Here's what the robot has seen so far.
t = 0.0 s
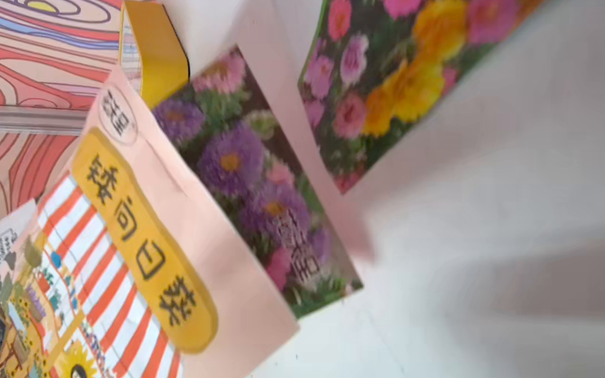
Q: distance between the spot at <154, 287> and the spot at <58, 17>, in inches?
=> Approx. 19.8 in.
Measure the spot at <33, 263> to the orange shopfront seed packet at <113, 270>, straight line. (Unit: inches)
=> Approx. 2.2 in.
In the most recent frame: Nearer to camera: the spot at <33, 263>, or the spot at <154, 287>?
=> The spot at <154, 287>.
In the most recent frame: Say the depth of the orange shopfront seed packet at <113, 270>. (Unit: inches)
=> Approx. 5.1 in.
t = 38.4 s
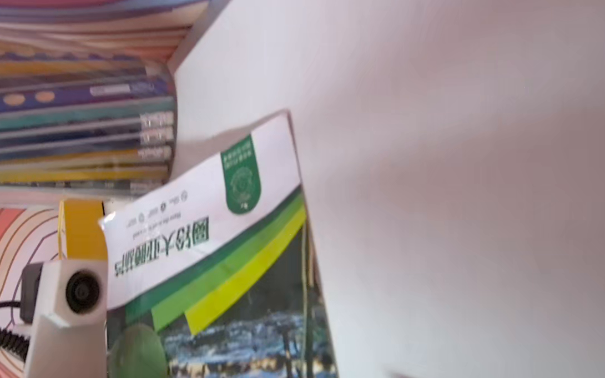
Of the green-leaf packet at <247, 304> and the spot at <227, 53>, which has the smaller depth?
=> The green-leaf packet at <247, 304>.
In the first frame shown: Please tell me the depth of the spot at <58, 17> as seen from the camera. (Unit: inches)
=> Approx. 18.2 in.
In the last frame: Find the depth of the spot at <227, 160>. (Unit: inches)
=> Approx. 5.7 in.
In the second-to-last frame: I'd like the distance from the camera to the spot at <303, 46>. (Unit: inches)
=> Approx. 7.5 in.
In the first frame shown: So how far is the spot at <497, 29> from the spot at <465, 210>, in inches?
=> Approx. 1.8 in.
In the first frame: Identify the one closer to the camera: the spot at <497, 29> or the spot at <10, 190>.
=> The spot at <497, 29>.
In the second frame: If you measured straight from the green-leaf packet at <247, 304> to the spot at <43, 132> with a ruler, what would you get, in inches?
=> Approx. 5.4 in.
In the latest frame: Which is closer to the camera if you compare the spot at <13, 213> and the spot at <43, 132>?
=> The spot at <43, 132>.
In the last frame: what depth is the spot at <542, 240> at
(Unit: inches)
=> Approx. 2.8 in.
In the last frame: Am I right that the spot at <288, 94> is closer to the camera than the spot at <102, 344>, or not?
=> Yes.
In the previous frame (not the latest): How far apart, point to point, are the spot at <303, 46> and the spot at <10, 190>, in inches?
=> Approx. 26.3 in.
